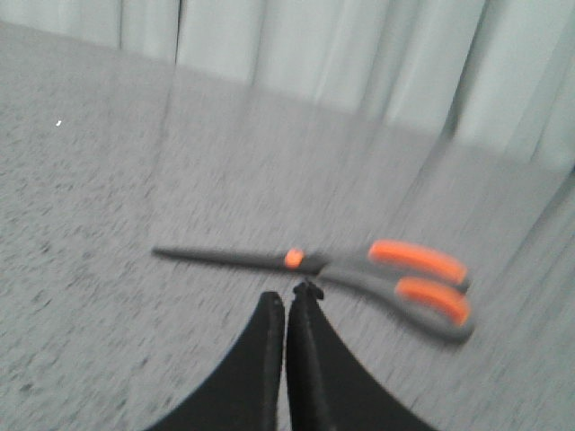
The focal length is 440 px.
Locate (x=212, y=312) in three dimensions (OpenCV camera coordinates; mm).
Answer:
(-36, 55, 214)

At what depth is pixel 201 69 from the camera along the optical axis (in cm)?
59.0

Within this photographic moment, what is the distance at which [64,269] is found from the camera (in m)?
0.212

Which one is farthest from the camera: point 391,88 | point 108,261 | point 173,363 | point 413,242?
point 391,88

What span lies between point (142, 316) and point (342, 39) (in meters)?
0.469

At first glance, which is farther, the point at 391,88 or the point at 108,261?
the point at 391,88

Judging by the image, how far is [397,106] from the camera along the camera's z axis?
621 millimetres

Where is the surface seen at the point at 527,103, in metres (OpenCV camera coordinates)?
(0.334, -0.131, 0.624)

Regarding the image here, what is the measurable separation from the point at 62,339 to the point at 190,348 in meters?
0.050

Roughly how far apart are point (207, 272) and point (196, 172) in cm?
12.0

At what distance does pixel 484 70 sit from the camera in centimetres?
62.0

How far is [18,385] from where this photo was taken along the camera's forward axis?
0.156 m

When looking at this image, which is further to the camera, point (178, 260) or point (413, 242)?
point (413, 242)

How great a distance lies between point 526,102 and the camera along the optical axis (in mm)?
624

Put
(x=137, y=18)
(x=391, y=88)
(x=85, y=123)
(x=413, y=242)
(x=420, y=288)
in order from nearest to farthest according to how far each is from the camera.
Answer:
(x=420, y=288)
(x=413, y=242)
(x=85, y=123)
(x=137, y=18)
(x=391, y=88)

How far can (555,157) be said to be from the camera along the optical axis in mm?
719

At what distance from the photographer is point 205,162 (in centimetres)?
36.0

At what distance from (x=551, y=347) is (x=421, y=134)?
405 millimetres

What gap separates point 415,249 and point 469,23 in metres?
0.389

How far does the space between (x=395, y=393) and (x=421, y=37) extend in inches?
19.46

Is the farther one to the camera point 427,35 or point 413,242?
point 427,35

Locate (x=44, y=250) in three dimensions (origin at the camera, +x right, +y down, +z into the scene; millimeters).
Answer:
(-120, 26, 220)

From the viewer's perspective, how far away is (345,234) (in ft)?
1.046
